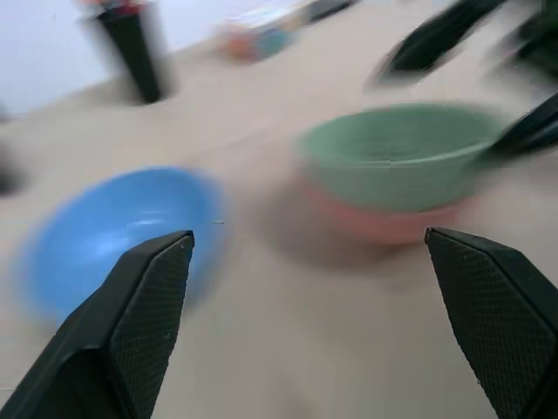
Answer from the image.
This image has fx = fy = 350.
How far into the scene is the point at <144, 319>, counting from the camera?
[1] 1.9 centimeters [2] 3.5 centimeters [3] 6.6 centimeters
[3]

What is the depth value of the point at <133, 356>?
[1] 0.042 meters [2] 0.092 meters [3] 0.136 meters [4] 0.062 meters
[4]

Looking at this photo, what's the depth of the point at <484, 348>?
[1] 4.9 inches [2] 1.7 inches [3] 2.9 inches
[3]

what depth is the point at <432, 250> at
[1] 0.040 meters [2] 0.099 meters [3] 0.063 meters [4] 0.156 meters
[2]

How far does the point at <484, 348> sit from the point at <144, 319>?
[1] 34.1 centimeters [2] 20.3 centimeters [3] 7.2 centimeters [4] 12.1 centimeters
[3]

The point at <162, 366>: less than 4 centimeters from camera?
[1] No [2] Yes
[1]

